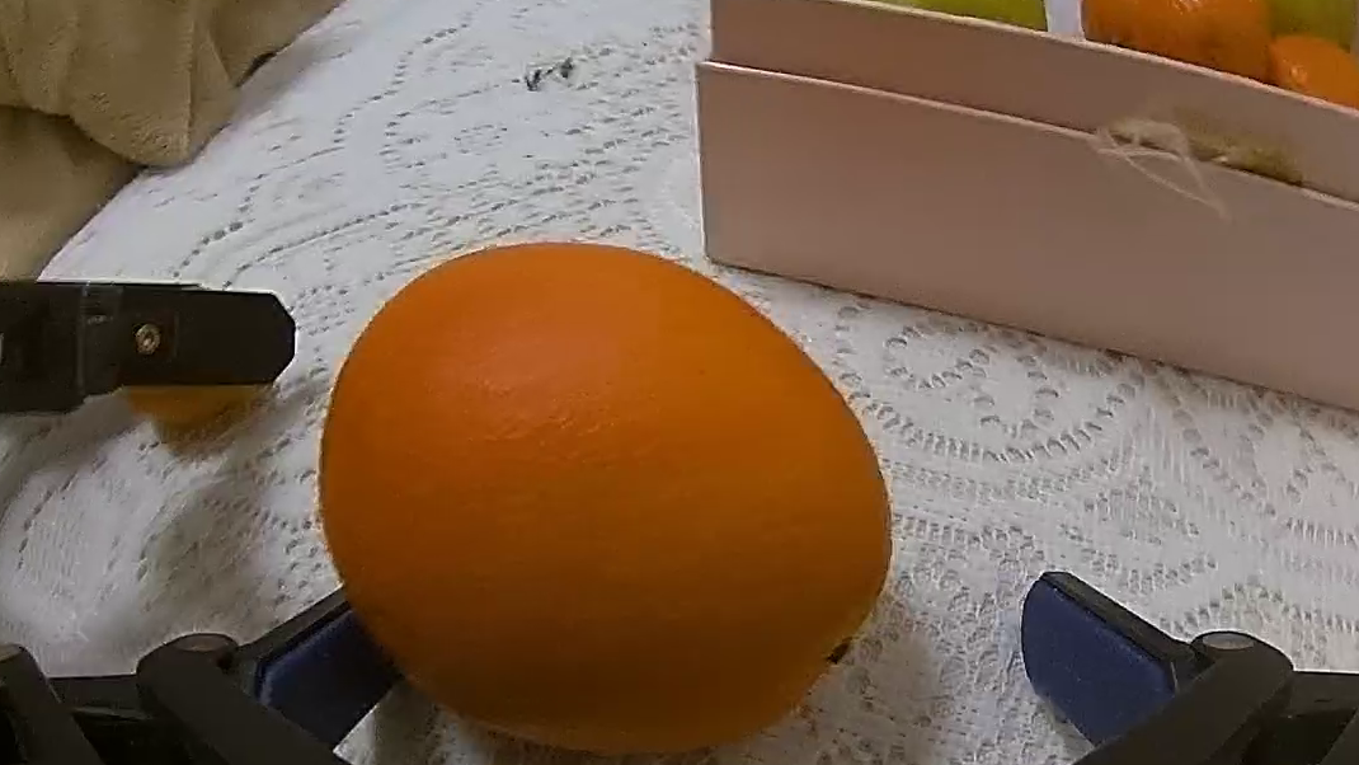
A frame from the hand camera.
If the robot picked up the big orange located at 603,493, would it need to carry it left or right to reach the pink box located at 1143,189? right
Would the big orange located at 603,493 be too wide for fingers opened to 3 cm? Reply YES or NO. YES
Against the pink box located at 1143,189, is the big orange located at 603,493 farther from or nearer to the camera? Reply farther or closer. closer
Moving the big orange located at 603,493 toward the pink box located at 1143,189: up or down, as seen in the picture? up
